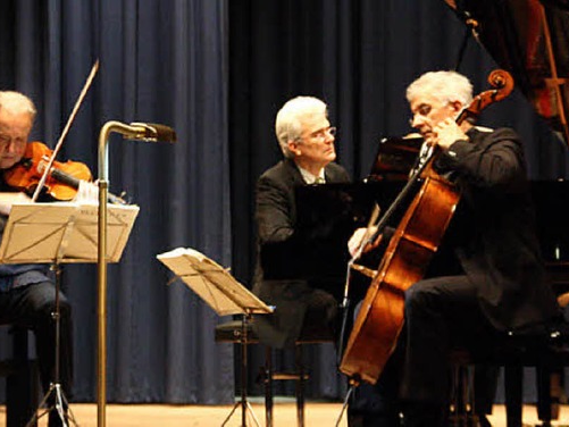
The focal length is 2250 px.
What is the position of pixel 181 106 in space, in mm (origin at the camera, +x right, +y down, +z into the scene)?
(-566, -587, 12307)

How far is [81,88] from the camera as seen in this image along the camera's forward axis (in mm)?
12441

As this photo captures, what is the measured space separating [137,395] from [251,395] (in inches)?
31.7

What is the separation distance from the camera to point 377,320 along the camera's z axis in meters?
7.23

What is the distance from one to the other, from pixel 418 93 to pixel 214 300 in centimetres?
113

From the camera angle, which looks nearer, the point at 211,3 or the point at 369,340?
the point at 369,340

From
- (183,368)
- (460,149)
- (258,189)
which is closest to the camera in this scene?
(460,149)

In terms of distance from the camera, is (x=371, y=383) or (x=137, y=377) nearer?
(x=371, y=383)

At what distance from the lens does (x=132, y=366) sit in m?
12.3

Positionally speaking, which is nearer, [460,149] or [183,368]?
[460,149]

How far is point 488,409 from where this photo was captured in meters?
9.32

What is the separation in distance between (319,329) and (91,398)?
12.9 feet

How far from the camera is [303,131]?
30.3 ft

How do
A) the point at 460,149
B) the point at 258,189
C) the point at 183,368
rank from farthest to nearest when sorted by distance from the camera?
the point at 183,368, the point at 258,189, the point at 460,149

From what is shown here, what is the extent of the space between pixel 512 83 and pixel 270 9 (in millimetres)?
5653

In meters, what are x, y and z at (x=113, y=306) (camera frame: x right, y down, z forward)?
(-0.94, 0.51, 12.38)

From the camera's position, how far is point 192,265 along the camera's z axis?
7.93 metres

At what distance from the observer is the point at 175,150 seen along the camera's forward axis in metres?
12.3

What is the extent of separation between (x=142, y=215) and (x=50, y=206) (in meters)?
4.65

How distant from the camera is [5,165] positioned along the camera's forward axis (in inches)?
362

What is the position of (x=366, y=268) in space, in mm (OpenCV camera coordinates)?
(278, 187, 7640)

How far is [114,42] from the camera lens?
41.1ft

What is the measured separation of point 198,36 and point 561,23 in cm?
478
